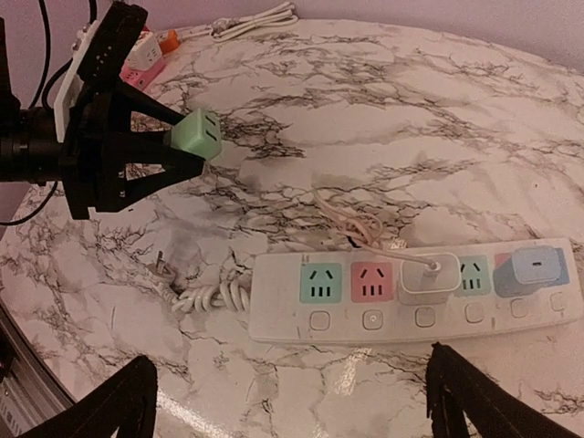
camera depth of point x=473, y=182 = 29.0 centimetres.
point x=343, y=194–point x=473, y=182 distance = 14.2 centimetres.
direct distance point x=261, y=180–point x=45, y=265 = 36.9 centimetres.
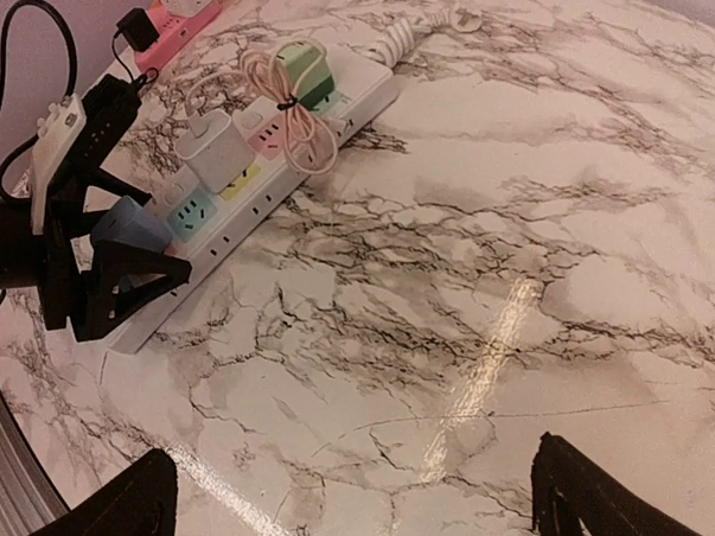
camera depth of point x=182, y=61 = 44.5 centimetres.
point x=529, y=90–point x=217, y=371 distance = 31.5 centimetres.
direct distance point x=447, y=116–point x=614, y=465 = 26.3 centimetres.
